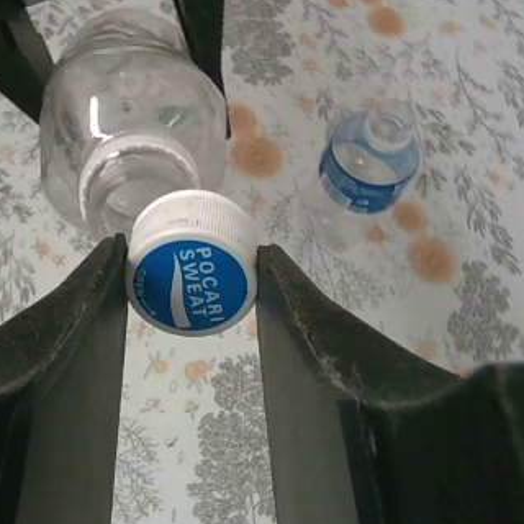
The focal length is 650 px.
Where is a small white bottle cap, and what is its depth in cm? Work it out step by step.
Pixel: (192, 246)
Edge pixels: (189, 334), (194, 190)
Size in pixels = sqrt((194 - 189)^2 + (334 - 190)^2) = 144 px
Physical size ≈ 3.2 cm
Depth = focal length * physical size / size in pixels = 650 * 3.2 / 144 = 14.4 cm
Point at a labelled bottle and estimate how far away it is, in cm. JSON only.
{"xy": [135, 120], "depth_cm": 17.8}
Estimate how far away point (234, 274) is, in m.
0.137
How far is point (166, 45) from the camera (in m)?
0.205
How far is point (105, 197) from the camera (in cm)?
16.4
